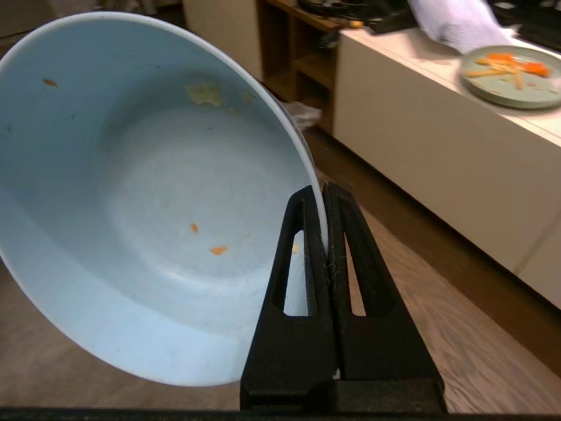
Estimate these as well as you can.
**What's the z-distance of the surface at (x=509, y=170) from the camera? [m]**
0.66 m.

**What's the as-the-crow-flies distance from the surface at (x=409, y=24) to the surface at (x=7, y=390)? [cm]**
114 cm.

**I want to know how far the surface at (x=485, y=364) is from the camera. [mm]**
746 mm.

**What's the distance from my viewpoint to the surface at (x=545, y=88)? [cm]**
65 cm.

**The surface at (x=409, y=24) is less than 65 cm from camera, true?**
No.

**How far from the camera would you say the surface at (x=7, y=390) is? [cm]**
77 cm.

